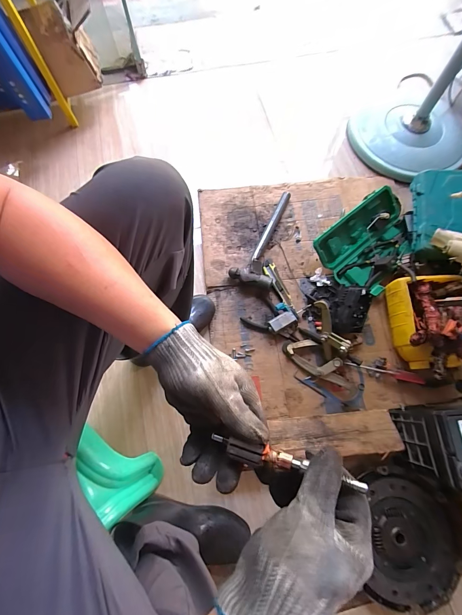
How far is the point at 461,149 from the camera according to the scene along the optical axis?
963 millimetres

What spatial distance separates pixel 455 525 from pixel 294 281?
63.0 cm

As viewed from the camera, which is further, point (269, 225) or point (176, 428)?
point (269, 225)

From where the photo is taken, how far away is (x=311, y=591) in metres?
0.188

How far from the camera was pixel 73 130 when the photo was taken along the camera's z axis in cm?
98.8

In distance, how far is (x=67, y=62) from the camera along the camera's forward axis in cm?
87.9

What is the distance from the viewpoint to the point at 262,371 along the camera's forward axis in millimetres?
723

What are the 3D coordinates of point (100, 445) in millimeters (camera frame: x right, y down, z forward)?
(-232, 246, 509)

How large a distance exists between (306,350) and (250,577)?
0.568m

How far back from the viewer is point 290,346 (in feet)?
2.329

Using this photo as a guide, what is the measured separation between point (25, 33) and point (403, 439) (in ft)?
4.482

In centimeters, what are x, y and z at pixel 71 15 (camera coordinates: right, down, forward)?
(-45.6, -83.6, 81.9)

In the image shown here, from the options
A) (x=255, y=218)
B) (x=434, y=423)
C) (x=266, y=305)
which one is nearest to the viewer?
(x=434, y=423)

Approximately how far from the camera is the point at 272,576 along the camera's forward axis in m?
0.194

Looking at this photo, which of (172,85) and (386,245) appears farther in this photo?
(172,85)

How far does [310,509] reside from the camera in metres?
0.212

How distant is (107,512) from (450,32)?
6.904 feet

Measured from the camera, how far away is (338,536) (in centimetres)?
21.1

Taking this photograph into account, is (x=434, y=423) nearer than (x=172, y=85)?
Yes

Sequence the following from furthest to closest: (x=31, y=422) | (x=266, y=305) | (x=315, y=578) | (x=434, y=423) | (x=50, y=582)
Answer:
(x=266, y=305), (x=434, y=423), (x=31, y=422), (x=50, y=582), (x=315, y=578)

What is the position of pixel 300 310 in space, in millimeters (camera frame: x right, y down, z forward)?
(181, 8, 747)

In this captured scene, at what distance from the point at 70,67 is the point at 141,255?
0.942m

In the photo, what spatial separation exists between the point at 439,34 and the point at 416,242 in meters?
1.249
